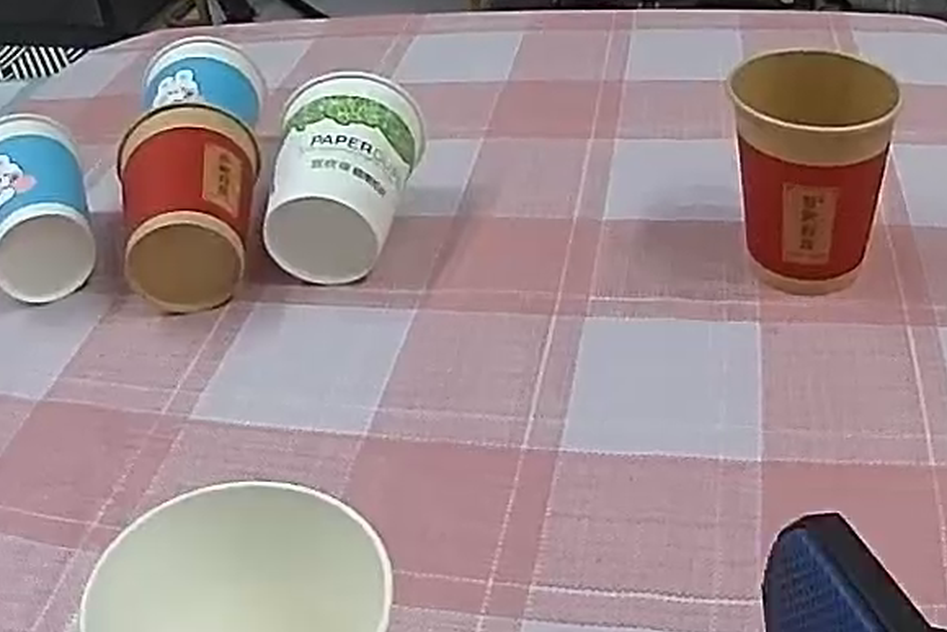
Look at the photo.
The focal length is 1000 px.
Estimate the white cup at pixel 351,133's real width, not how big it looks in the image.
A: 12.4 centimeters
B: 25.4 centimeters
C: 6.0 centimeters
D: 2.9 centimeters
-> C: 6.0 centimeters
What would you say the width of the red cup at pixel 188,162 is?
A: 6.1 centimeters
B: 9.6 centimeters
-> A: 6.1 centimeters
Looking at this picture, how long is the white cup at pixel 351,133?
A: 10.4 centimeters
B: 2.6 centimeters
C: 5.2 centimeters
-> A: 10.4 centimeters
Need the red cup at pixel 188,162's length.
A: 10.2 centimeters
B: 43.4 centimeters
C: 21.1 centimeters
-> A: 10.2 centimeters
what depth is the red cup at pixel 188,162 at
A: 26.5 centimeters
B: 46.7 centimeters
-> B: 46.7 centimeters
